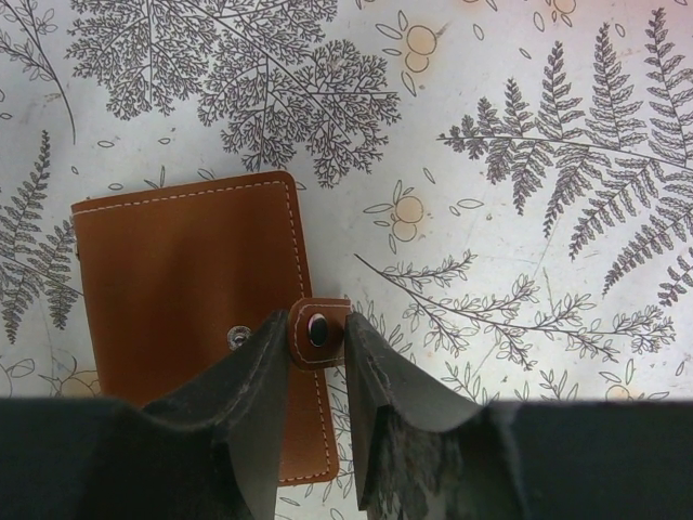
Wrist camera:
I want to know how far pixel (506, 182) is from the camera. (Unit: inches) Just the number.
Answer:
6.8
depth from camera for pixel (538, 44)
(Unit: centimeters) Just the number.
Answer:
17.1
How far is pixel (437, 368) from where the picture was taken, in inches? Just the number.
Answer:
6.9
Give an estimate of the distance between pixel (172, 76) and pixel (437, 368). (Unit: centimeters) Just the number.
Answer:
14.3
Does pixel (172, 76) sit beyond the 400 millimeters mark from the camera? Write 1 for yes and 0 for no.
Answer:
0
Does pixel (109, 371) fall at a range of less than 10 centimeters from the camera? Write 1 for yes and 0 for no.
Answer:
0
